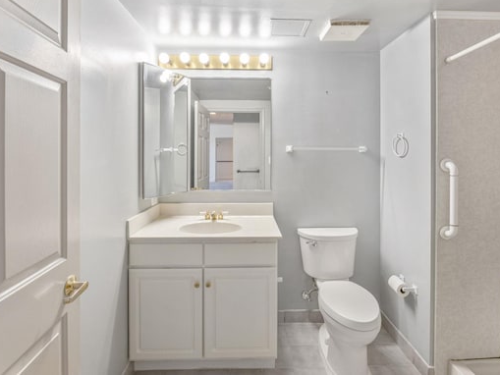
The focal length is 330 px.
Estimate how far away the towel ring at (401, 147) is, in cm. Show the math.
Edge pixels: (400, 133), (400, 158)
Physical span ≈ 17.5 cm
Span in the image = 158 - 133 = 25 px
Depth = focal length * physical span / span in the image = 330 * 17.5 / 25 = 231.0 cm
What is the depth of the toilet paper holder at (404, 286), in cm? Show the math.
Edge pixels: (390, 275), (417, 295)
Physical span ≈ 21.0 cm
Span in the image = sqrt((417 - 390)^2 + (295 - 275)^2) = 34 px
Depth = focal length * physical span / span in the image = 330 * 21.0 / 34 = 203.8 cm
